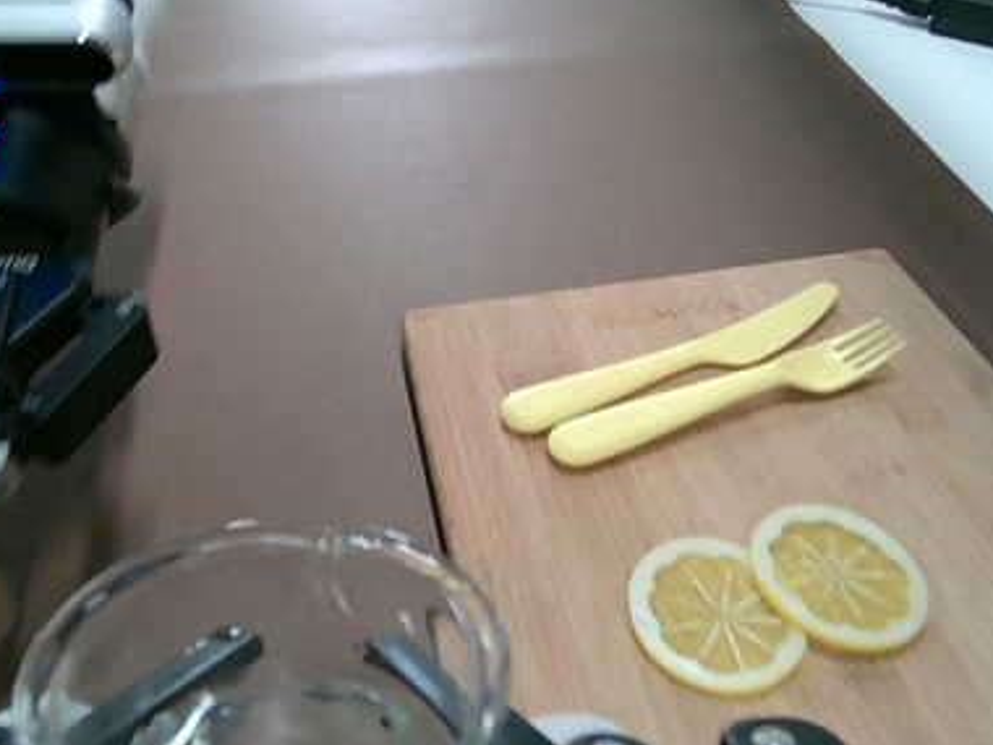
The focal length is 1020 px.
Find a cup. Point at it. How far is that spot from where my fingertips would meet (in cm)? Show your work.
Where the fingertips would meet: at (324, 660), depth: about 16.4 cm
Cup: at (260, 712), depth: about 14.2 cm
Forward = object depth - fingertip depth = 14.2 - 16.4 = -2.2 cm
Right of the fingertips: about -0.8 cm
Down from the fingertips: about -0.1 cm
Total distance = sqrt(forward^2 + right^2 + down^2) = sqrt((-2.2)^2 + (-0.8)^2 + (-0.1)^2) = 2.3 cm
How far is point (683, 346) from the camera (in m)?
0.434
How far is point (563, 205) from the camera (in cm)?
56.6
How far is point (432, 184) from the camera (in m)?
0.593
